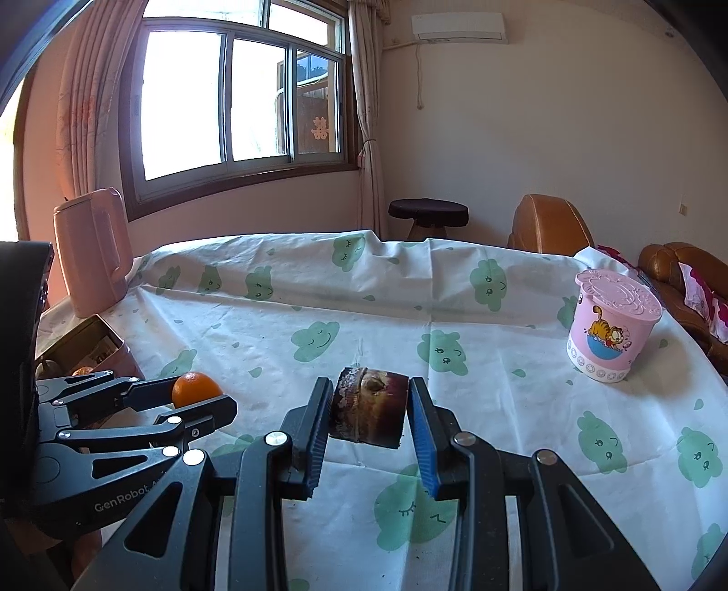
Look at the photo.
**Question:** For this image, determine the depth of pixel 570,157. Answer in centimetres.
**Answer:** 149.3

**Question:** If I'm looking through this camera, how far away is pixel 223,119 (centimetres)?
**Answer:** 106.8

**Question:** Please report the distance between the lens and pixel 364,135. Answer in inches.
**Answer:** 75.3

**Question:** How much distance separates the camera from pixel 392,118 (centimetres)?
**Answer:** 201.9

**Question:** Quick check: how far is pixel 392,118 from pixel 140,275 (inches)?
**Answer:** 94.6

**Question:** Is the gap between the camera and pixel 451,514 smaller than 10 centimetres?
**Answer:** No

